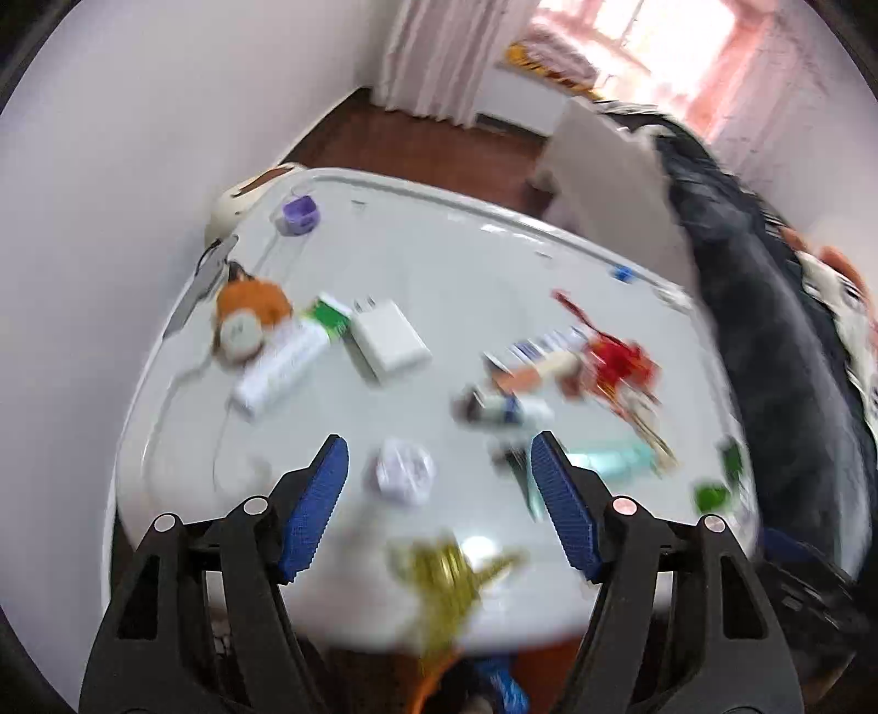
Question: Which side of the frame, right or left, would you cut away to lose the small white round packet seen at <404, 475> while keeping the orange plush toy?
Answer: right

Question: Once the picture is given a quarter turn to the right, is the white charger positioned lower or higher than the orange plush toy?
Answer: lower

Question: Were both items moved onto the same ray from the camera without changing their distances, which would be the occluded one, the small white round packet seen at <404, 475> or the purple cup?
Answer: the purple cup

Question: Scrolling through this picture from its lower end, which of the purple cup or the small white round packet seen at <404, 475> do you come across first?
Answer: the small white round packet

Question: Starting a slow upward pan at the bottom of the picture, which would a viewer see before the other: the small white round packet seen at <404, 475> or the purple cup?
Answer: the small white round packet

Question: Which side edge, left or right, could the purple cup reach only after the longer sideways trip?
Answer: right

